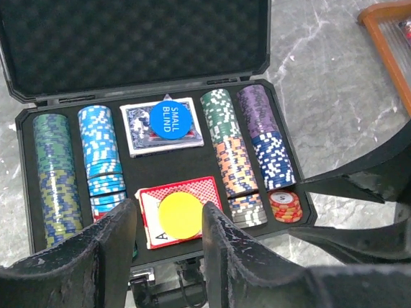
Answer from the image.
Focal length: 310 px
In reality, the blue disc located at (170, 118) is 4.9 cm wide.
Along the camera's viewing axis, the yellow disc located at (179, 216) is 33.1 cm out.
